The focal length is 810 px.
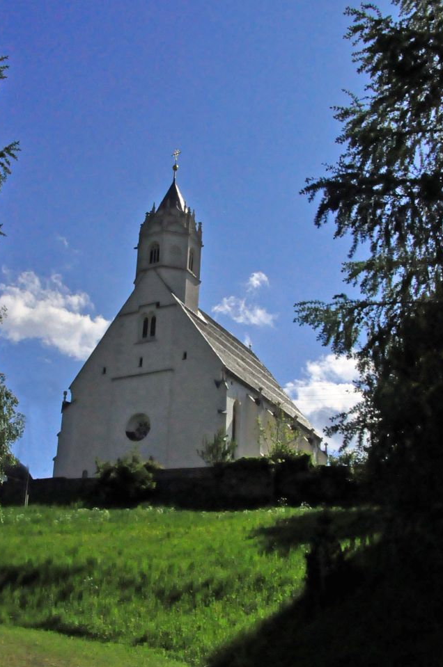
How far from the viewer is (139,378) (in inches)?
1656

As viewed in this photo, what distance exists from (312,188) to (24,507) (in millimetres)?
22448

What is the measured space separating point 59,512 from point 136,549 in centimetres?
849

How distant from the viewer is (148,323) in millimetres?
44110

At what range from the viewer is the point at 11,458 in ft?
62.5

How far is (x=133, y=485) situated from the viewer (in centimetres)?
2847

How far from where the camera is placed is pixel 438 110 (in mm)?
8379

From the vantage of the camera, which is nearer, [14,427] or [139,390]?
[14,427]

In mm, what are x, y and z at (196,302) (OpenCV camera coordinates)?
(-1482, -1790, 46763)

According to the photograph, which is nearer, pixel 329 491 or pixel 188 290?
pixel 329 491

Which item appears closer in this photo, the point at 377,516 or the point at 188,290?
the point at 377,516

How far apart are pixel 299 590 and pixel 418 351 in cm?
644

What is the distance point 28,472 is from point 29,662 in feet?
73.5

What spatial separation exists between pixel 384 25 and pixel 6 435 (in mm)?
13522

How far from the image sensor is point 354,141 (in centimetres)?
873

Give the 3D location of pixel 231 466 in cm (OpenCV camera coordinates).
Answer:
(35, 468, 2836)

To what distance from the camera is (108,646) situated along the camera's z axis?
12233mm

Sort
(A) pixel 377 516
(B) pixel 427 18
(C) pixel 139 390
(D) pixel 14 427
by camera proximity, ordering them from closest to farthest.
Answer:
1. (A) pixel 377 516
2. (B) pixel 427 18
3. (D) pixel 14 427
4. (C) pixel 139 390

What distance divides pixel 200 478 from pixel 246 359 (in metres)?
23.4

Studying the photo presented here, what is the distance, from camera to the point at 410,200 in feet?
26.2

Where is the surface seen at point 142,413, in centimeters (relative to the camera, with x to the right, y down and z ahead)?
(-405, 411, 4110)

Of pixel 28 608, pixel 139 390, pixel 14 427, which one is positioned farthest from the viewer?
pixel 139 390

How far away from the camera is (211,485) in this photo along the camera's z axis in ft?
93.4
